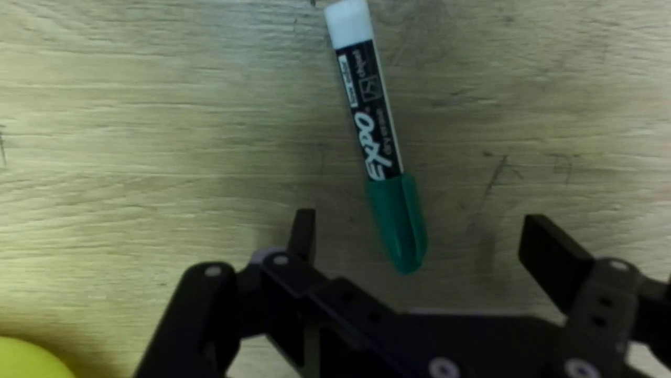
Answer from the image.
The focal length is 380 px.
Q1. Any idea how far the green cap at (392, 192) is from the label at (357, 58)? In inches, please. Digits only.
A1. 2.5

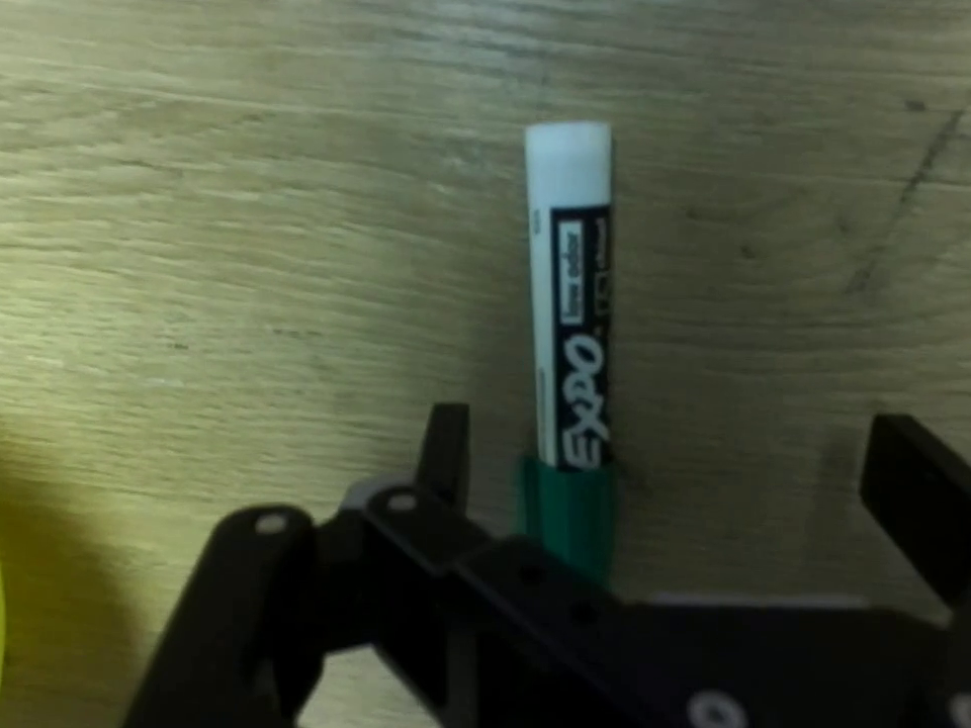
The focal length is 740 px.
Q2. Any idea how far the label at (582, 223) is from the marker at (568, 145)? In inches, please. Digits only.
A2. 0.7

